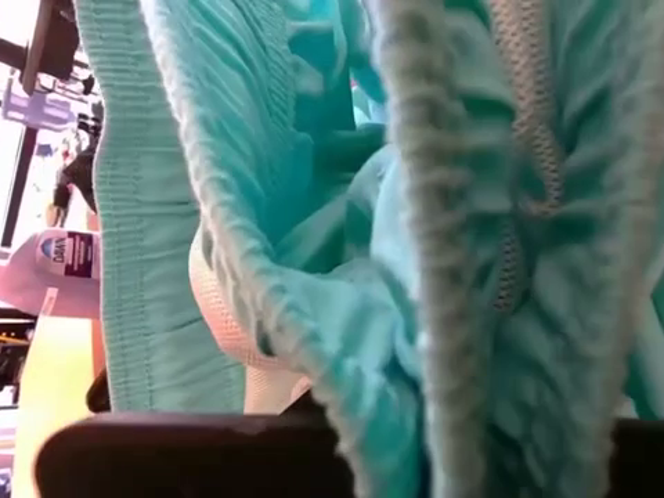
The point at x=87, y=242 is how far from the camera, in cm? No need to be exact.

around 53 cm

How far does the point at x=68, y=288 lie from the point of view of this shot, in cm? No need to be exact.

around 51 cm

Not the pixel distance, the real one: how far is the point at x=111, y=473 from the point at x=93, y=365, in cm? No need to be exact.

around 71 cm

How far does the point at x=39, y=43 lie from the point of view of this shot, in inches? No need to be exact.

around 33 in

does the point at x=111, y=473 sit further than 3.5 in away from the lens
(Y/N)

N

